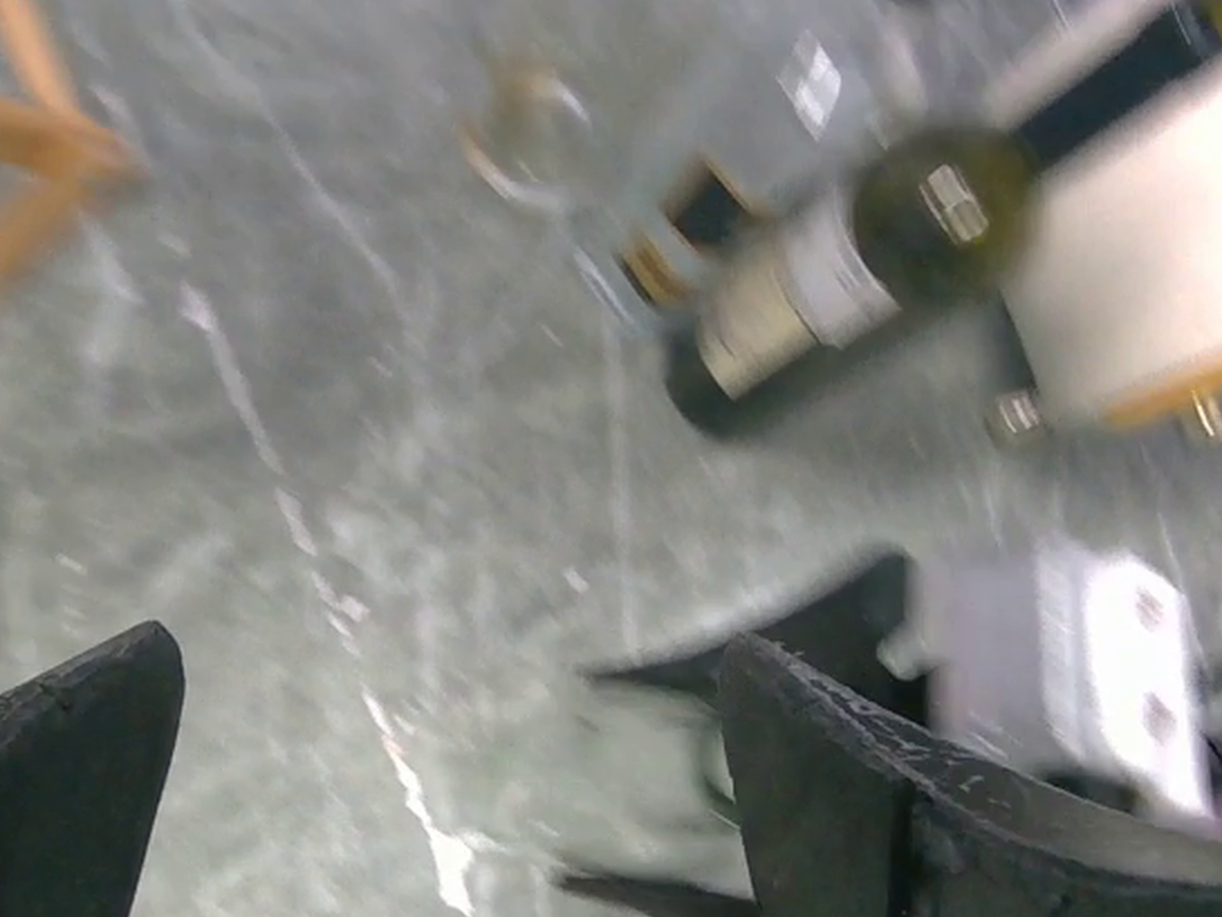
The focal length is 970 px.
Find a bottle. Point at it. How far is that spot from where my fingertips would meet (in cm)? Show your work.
Where the fingertips would meet: at (448, 642), depth: about 14.9 cm
Bottle: at (904, 241), depth: about 34.3 cm
Ahead = object depth - fingertip depth = 34.3 - 14.9 = 19.4 cm
Right of the fingertips: about 15.4 cm
Down from the fingertips: about -12.0 cm
Straight-line distance = sqrt(ahead^2 + right^2 + down^2) = sqrt(19.4^2 + 15.4^2 + (-12.0)^2) = 27.5 cm
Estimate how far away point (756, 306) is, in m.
0.417
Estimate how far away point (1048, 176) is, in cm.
31.5
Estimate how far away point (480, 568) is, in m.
0.481
